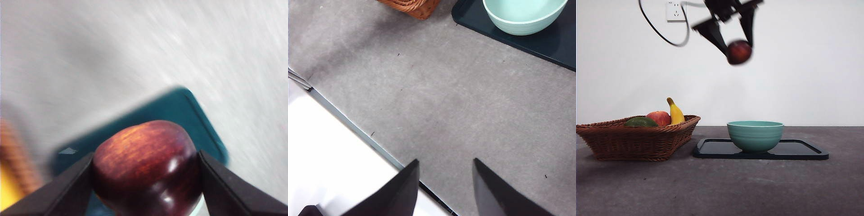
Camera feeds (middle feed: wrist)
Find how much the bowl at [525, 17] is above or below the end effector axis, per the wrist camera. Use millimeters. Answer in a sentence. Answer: In the eye-in-hand camera, the up/down gap between the gripper's aim and the bowl at [525, 17] is 91 mm up.
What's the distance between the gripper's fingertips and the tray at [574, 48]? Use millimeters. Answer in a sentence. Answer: The Euclidean distance from the gripper fingertips to the tray at [574, 48] is 295 mm.
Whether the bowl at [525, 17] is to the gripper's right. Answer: Yes
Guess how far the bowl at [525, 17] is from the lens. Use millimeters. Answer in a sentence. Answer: The distance from the camera to the bowl at [525, 17] is 353 mm.
